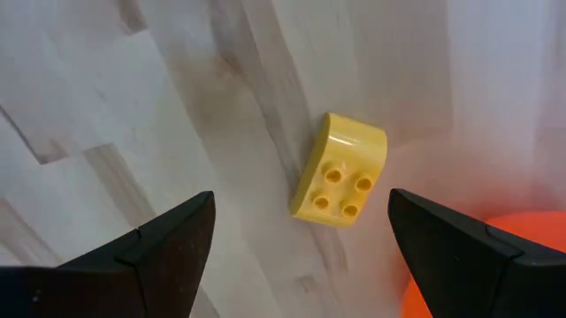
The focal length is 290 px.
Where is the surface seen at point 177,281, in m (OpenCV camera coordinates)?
(-0.027, 0.033, 0.075)

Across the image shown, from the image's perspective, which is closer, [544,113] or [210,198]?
[210,198]

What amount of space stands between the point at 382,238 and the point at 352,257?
24 mm

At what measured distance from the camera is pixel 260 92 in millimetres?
144

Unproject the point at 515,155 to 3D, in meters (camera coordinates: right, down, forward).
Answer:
(0.135, 0.000, 0.164)

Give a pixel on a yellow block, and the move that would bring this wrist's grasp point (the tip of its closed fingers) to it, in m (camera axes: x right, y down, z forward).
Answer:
(340, 180), offset (0.018, -0.007, 0.031)

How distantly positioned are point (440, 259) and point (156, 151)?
0.14 meters

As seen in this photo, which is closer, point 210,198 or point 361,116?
point 210,198

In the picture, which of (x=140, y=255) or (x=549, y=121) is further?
(x=549, y=121)

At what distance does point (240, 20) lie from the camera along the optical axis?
130mm

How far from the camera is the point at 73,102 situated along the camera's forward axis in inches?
5.58

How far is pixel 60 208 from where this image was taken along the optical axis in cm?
16.6

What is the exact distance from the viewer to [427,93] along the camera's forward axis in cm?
14.7

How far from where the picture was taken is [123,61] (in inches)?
5.30

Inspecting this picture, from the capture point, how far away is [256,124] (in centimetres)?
15.0

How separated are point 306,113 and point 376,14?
0.06 meters

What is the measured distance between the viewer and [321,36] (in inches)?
5.27
